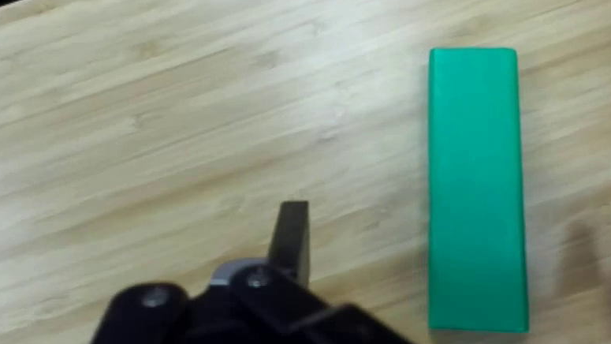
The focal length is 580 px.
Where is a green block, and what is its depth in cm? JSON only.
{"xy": [475, 148], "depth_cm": 18.4}
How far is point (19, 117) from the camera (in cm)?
21.3
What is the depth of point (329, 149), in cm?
20.4
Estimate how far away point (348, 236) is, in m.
0.197
